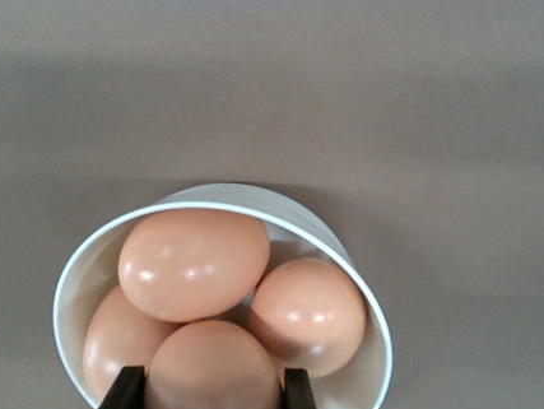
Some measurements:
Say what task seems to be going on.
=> A gripper seems to be picking up an egg from a container or placing one in it.
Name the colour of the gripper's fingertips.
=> The gripper's fingertips are black.
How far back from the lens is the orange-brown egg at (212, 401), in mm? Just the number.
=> 140
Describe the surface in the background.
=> It is a plain, smooth-looking grey-brown surface.
